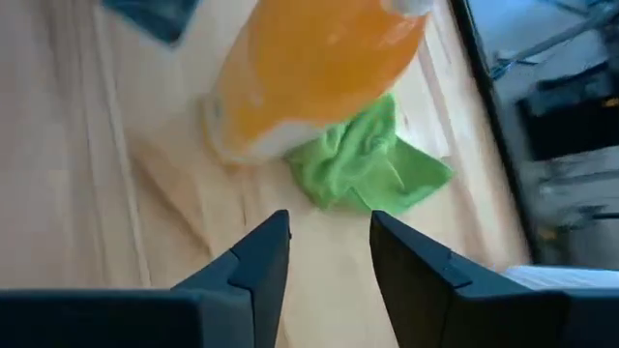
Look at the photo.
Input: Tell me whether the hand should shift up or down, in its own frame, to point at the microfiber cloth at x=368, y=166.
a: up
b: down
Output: b
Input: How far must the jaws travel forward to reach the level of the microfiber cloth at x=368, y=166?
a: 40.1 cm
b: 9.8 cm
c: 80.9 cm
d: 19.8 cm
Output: d
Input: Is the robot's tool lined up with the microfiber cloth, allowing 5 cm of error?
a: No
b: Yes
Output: a
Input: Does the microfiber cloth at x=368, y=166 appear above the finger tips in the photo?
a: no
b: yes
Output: b
